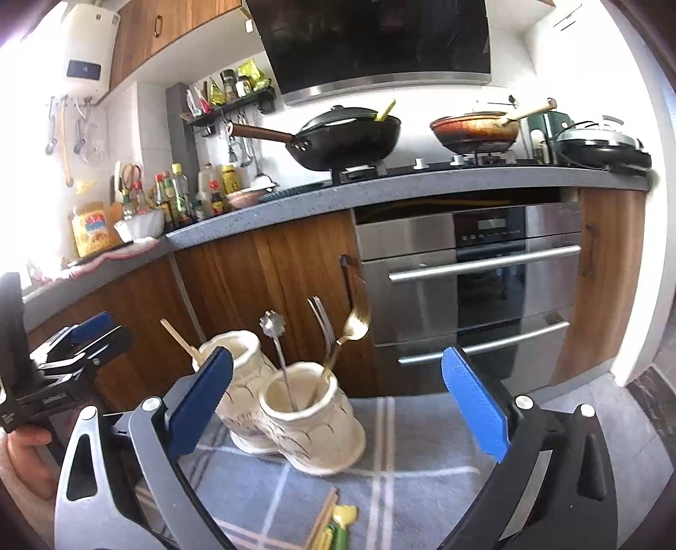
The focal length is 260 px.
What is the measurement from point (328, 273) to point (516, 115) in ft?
2.16

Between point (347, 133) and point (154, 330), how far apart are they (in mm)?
676

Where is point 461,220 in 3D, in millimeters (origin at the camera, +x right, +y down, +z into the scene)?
(261, -117, 484)

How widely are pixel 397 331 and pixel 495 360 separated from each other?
30.9 centimetres

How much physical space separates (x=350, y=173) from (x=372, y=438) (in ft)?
2.29

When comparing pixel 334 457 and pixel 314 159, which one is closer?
pixel 334 457

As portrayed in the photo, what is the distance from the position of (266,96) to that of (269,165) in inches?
12.43

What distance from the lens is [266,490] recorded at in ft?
0.74

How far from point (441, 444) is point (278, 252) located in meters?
0.47

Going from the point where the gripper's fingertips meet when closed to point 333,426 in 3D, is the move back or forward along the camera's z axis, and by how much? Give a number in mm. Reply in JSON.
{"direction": "forward", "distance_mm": 92}

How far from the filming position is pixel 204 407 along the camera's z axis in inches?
3.11

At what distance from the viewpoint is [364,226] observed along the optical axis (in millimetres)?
514

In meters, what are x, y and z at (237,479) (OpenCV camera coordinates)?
(-0.124, 0.258, 0.240)

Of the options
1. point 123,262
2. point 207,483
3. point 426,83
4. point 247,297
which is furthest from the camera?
point 426,83

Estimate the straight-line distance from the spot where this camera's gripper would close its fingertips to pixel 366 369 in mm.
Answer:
550

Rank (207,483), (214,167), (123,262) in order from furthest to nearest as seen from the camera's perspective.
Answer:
(214,167) > (123,262) > (207,483)

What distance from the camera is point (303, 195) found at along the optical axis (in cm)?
47.7

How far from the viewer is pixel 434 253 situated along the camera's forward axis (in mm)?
515

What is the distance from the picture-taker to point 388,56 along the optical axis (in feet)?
2.34

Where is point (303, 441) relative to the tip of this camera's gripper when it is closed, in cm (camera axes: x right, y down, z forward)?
(-3.1, 11.9, 8.1)

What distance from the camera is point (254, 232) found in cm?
54.3

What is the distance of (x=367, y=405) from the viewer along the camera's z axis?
0.34 m

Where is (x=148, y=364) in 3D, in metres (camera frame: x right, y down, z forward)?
(-0.422, 0.198, 0.453)

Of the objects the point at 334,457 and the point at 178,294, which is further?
the point at 178,294

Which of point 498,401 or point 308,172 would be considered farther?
point 308,172

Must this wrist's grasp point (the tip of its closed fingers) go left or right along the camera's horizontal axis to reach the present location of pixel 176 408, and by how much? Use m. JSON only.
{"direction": "left", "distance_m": 0.052}

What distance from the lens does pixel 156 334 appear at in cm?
50.0
